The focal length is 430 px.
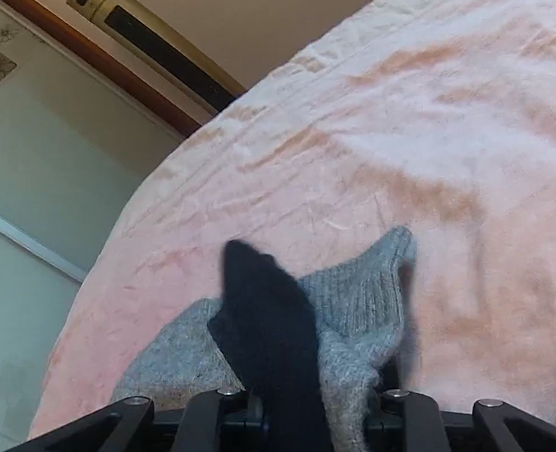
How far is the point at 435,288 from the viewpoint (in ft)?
0.543

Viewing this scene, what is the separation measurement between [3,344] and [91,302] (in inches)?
16.71

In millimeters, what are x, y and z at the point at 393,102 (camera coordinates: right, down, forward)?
(79, -88, 282)

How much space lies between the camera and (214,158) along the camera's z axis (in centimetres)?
53.4

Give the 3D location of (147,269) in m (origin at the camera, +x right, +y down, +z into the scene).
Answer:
(-0.154, 0.048, 0.488)

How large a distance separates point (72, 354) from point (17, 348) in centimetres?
42.8

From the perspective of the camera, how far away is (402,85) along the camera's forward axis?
0.286 m

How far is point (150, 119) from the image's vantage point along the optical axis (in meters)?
1.524

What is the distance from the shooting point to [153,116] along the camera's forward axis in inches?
60.43

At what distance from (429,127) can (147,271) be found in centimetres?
36.1

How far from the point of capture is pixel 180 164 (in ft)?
2.183

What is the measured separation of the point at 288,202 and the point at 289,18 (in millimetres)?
1107

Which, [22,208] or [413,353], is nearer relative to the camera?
[413,353]

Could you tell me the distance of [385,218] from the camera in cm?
21.8

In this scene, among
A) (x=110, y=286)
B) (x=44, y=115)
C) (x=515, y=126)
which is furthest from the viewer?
(x=44, y=115)

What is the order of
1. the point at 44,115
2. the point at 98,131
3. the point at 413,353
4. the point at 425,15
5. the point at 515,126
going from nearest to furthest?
the point at 413,353, the point at 515,126, the point at 425,15, the point at 44,115, the point at 98,131

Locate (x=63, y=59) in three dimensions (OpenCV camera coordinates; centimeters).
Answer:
(-78.2, -62.0, 133.1)

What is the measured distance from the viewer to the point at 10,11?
1.215 m

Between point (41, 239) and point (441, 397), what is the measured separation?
111.4cm

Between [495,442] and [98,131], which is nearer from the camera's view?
[495,442]

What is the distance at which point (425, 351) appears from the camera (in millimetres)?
150

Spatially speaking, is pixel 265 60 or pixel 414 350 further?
pixel 265 60

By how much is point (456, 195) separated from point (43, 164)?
1.224 meters
